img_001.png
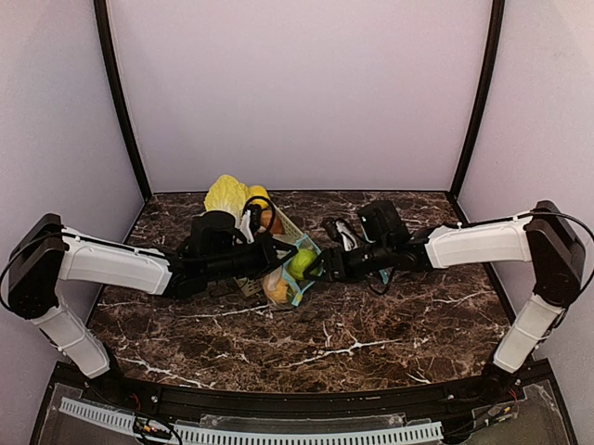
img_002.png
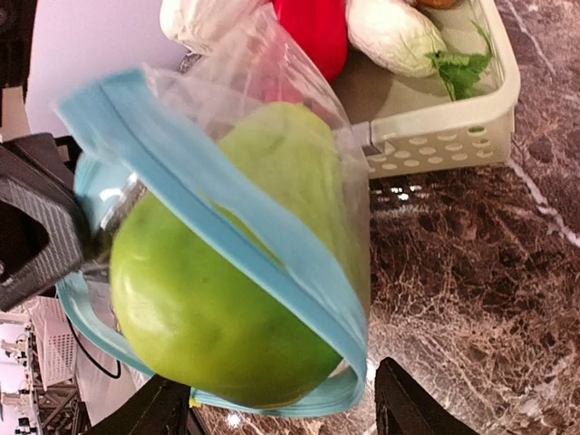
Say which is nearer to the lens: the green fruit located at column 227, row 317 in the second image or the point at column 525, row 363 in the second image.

green fruit located at column 227, row 317 in the second image

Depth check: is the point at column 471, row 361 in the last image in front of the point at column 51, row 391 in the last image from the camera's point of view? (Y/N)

Y

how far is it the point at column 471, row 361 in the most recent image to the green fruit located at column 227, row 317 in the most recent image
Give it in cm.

16

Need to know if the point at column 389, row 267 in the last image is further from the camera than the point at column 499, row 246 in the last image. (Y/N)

Y

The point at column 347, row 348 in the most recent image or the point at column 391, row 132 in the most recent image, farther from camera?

point at column 391, row 132 in the most recent image

